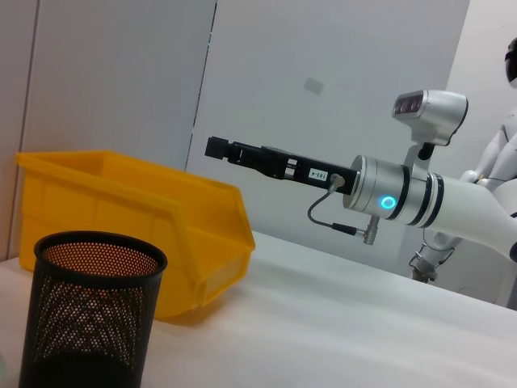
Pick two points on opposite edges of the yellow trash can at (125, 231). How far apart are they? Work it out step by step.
Actual size ≈ 24.0 cm
Edge pixels: (21, 202), (246, 266)
Apparent size = √((246 - 21)² + (266 - 202)²) = 234 px
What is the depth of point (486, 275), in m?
2.362
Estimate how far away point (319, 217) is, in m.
0.850
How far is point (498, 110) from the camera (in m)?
2.194
